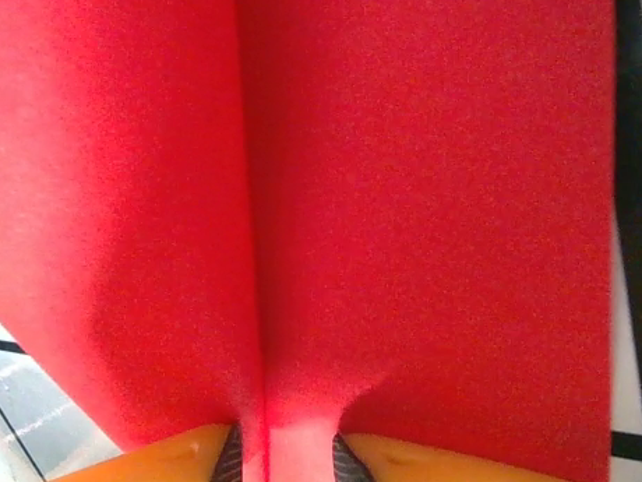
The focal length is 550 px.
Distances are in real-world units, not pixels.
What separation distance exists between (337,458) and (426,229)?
43mm

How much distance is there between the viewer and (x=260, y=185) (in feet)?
0.265

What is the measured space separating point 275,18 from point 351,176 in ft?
0.073

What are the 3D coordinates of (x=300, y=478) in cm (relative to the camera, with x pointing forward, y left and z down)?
(10.3, 0.4, 4.5)

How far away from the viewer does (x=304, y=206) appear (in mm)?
79

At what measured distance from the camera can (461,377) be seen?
0.077 metres

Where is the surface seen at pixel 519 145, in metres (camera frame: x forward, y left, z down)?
(0.062, -0.022, -0.010)

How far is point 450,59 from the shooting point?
62 millimetres

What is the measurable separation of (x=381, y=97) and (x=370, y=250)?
0.069 feet

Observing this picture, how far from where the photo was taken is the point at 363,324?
82mm

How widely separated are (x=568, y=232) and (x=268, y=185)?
1.57 inches

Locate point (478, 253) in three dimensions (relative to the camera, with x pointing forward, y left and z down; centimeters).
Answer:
(7.0, -1.9, 0.2)

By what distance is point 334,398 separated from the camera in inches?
3.53

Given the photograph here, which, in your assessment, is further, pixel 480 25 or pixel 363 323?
pixel 363 323

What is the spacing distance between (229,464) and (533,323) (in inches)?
1.92

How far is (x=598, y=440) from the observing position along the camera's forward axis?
0.232 ft

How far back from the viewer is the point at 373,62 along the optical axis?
6.6cm

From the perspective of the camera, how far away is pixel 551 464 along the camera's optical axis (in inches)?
2.92

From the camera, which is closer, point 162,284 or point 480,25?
point 480,25
